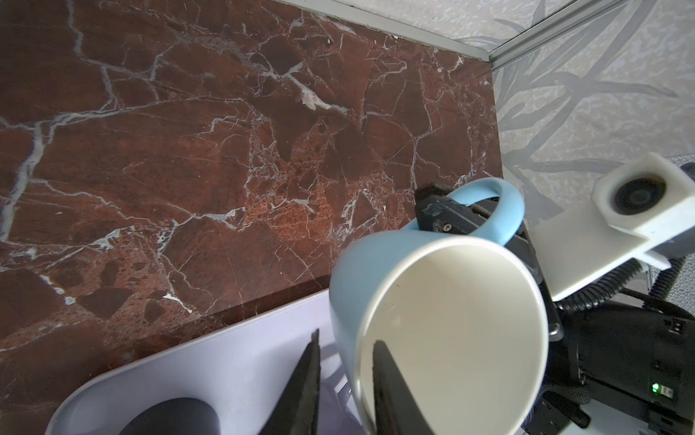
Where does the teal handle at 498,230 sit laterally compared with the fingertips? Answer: Close to 6.6 centimeters right.
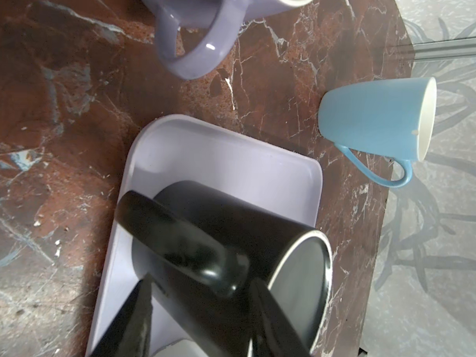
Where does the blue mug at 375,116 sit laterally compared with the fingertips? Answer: Close to 18.5 centimeters right.
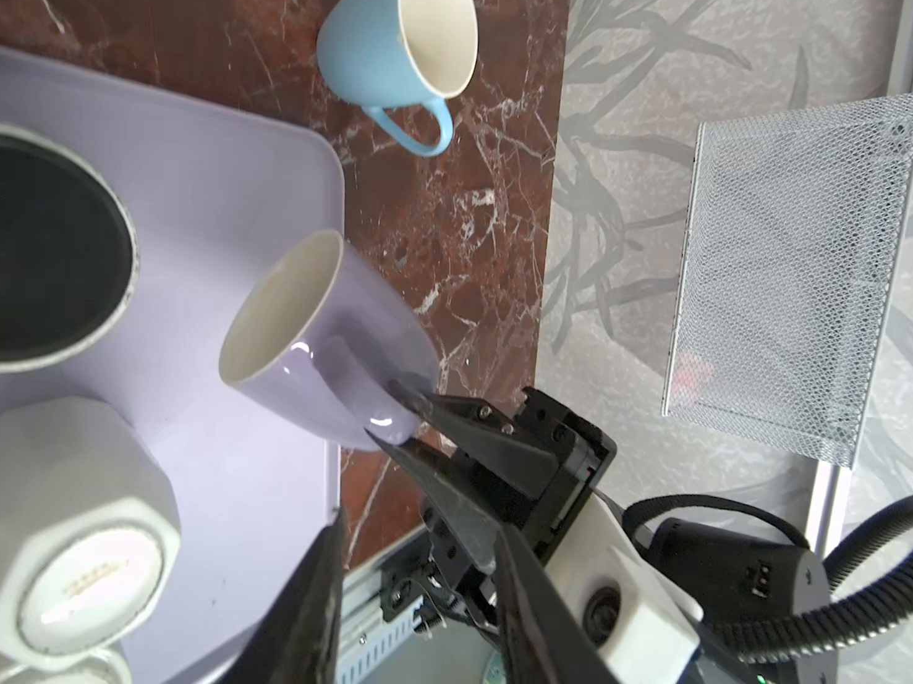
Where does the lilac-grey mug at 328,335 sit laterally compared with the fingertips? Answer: Close to 3.7 centimeters left.
